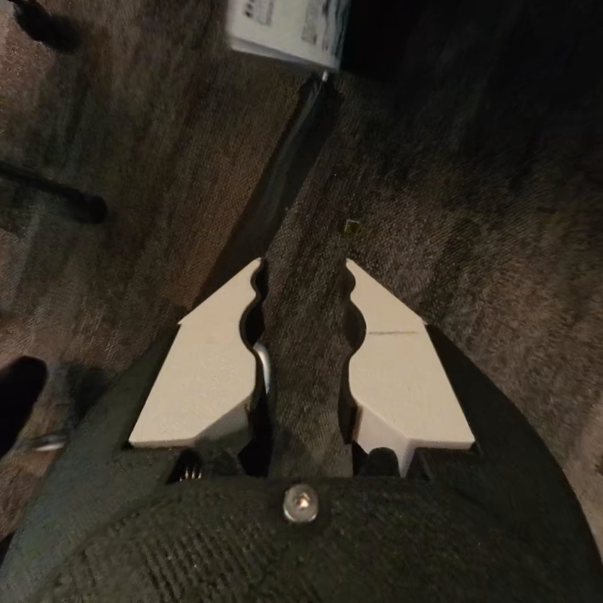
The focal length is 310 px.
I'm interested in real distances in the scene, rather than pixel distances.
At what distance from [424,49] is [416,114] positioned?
4.79 inches

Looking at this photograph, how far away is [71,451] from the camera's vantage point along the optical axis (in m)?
0.063

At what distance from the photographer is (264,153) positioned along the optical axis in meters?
0.621

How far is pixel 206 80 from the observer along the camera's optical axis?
0.615 meters

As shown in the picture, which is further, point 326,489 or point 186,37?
point 186,37

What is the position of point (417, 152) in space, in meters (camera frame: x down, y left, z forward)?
(-0.297, -0.229, 0.596)

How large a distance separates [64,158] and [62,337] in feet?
1.290

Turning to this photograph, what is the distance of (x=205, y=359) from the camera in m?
0.083

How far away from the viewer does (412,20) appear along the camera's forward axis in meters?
0.570

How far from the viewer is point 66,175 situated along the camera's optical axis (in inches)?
26.07

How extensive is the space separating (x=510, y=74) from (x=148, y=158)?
0.741 m

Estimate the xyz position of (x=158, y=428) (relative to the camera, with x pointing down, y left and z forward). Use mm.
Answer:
(27, 30, 67)

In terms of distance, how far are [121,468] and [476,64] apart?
797 mm

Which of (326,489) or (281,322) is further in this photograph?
(281,322)

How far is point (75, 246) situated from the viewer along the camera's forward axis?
0.677m

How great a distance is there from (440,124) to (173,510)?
72.0 centimetres

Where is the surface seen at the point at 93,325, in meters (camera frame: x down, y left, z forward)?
(0.051, 0.464, 0.692)

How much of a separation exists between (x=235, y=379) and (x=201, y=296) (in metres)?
0.620

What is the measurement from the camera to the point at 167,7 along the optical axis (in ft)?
1.988

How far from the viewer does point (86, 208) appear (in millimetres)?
629
